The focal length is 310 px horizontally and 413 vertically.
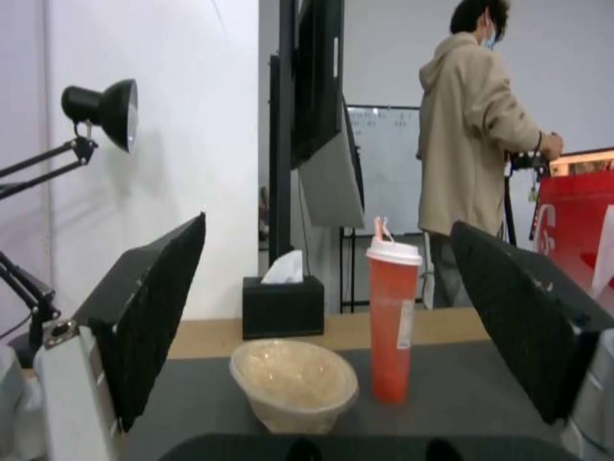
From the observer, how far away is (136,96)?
2.307ft

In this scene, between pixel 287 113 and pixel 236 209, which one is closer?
pixel 236 209

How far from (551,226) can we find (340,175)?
136.9 cm

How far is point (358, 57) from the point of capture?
2.887m

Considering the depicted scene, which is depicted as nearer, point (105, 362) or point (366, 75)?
point (105, 362)

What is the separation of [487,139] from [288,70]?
2.874 ft

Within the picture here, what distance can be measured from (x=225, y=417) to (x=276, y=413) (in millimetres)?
129

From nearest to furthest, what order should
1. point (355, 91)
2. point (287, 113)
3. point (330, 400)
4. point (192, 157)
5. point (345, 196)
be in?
1. point (330, 400)
2. point (192, 157)
3. point (287, 113)
4. point (345, 196)
5. point (355, 91)

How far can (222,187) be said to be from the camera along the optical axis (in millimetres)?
866

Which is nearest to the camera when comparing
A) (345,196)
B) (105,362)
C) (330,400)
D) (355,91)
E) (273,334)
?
(105,362)

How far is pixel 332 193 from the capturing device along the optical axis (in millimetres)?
1938

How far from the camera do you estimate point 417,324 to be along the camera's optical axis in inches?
33.01

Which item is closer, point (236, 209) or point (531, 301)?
point (531, 301)

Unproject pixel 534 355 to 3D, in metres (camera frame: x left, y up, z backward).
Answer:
(-0.066, -0.027, -0.089)

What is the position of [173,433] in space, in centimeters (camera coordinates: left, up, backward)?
(18.7, -21.3, -43.3)

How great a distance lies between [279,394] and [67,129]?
0.764m

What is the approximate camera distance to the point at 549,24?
3.094 metres

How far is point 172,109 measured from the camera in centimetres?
84.1

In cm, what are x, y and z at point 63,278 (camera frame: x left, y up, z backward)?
(63.9, -9.2, -81.0)

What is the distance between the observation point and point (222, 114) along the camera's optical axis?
0.862m

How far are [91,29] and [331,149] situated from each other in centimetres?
124.8

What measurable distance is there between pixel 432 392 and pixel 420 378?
4.4cm

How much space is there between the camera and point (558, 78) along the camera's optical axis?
3.124m
